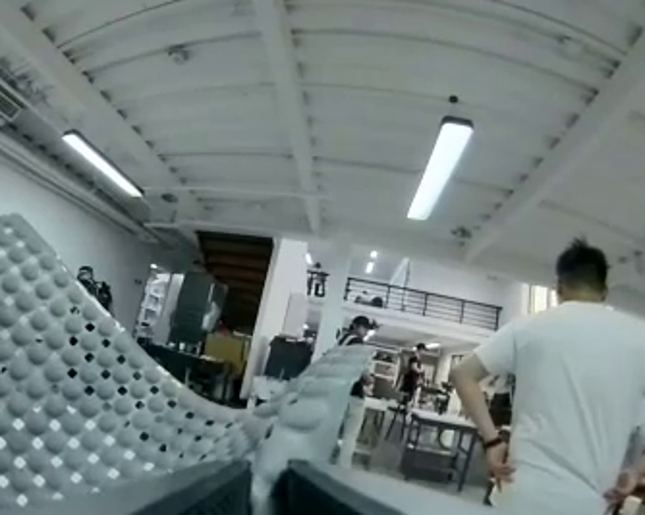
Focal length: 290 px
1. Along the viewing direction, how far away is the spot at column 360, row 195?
3.09 metres.
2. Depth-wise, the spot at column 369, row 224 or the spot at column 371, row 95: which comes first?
The spot at column 371, row 95 is nearer the lens.
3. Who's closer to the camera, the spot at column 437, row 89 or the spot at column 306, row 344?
The nearer one is the spot at column 437, row 89.
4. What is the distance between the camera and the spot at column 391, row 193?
About 2.95 metres.
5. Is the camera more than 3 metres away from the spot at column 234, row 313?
yes
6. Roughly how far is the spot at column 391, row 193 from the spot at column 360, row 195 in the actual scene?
It's about 0.32 metres.
